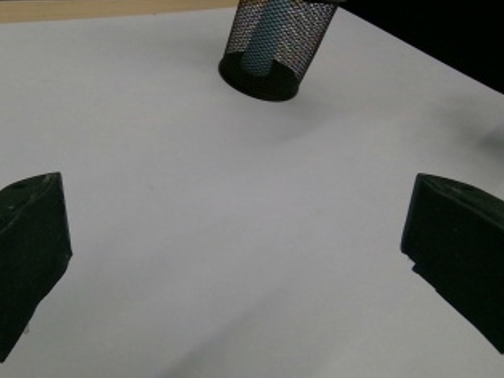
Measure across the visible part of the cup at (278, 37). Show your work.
True span ≈ 7.5 cm
Edge pixels: (236, 16), (313, 55)
Span in the image = √((313 − 236)² + (55 − 16)²) = 86 px
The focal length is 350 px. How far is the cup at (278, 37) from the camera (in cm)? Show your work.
Distance from the camera = focal length × true span ÷ span in the image = 350 × 7.5 ÷ 86 = 30.5 cm
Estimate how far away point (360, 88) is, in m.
0.395
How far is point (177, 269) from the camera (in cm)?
18.1
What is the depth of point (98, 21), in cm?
35.5
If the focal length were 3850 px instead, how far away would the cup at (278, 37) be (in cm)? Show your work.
Distance from the camera = focal length × true span ÷ span in the image = 3850 × 7.5 ÷ 86 = 335.8 cm
